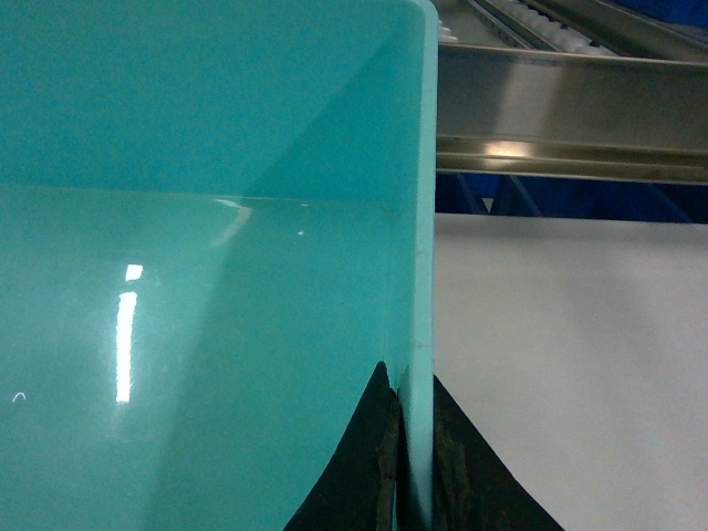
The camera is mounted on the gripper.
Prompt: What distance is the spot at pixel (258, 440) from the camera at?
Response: 16.8 cm from the camera.

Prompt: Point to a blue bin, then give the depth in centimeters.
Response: (199, 276), 19.7 cm

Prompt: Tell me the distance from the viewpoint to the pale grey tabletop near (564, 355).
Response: 36.8 cm or so.

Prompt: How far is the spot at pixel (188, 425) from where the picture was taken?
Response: That's 17.0 cm.

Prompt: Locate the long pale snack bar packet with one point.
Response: I don't see any long pale snack bar packet in this image.

